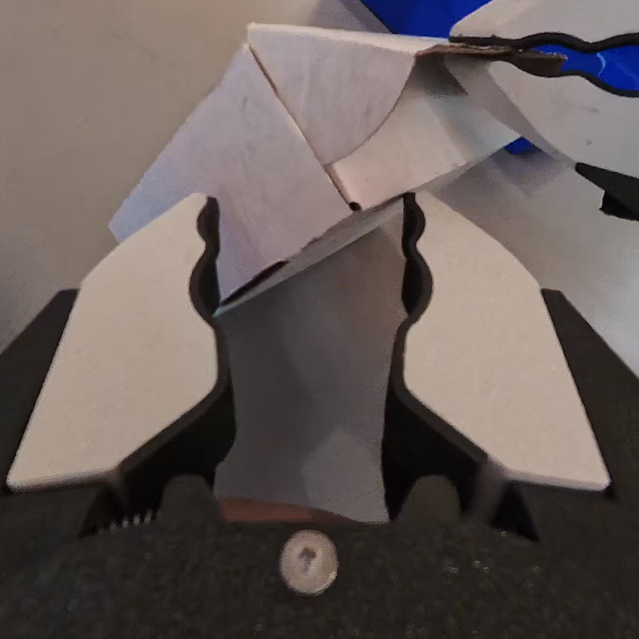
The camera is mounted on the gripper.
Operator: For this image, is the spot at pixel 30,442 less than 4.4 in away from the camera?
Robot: yes
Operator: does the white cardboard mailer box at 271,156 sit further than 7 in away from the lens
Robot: no
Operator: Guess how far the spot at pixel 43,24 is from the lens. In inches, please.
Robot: 10.3 in
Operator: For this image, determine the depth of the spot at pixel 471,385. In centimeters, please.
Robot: 7.5 cm
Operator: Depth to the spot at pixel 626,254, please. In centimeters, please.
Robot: 38.7 cm
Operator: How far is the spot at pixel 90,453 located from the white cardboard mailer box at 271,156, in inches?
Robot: 3.2 in
